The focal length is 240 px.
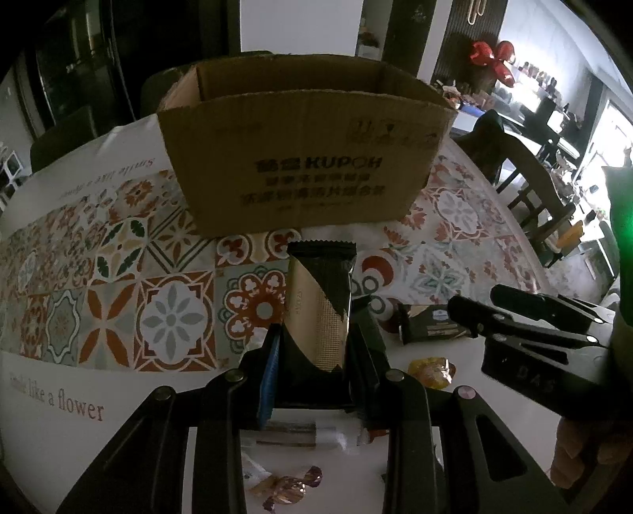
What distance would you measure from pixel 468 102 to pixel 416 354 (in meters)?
2.450

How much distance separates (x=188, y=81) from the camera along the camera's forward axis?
15.6cm

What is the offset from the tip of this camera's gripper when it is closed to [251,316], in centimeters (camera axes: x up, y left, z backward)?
(-0.7, 5.3, -7.2)

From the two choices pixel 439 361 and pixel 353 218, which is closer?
pixel 439 361

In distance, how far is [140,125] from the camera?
392 millimetres

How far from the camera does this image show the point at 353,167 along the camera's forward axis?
18.6 centimetres

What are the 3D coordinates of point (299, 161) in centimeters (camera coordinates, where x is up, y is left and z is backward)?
(8.2, 1.1, -17.2)

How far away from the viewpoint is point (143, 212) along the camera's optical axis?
0.254m

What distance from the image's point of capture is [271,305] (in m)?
0.209

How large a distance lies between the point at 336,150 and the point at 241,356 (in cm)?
17.9

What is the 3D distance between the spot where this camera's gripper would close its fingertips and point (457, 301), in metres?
0.098

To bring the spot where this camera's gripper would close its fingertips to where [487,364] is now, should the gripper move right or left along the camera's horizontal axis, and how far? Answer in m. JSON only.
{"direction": "right", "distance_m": 0.078}

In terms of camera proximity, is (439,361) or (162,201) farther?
(162,201)

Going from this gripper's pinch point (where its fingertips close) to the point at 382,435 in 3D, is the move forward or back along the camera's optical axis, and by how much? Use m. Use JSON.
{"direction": "forward", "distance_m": 0.020}

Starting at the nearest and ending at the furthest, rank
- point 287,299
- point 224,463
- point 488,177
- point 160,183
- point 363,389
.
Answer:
1. point 224,463
2. point 363,389
3. point 287,299
4. point 160,183
5. point 488,177

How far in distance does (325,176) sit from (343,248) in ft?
0.290

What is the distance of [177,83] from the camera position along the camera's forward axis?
13.6 centimetres

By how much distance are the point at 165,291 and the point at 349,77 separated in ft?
1.025

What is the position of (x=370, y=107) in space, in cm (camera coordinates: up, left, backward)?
(11.1, -3.9, -13.7)

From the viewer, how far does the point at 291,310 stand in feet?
0.373

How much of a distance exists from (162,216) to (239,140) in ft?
0.570

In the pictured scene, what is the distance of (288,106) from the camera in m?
0.129

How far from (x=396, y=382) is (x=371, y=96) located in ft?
0.537

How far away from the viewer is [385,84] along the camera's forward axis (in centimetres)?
22.6

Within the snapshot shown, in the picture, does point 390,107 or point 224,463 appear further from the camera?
point 390,107

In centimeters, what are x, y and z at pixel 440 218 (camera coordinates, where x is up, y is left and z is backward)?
(6.6, -16.5, -28.1)

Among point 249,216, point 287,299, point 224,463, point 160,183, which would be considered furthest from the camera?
point 160,183
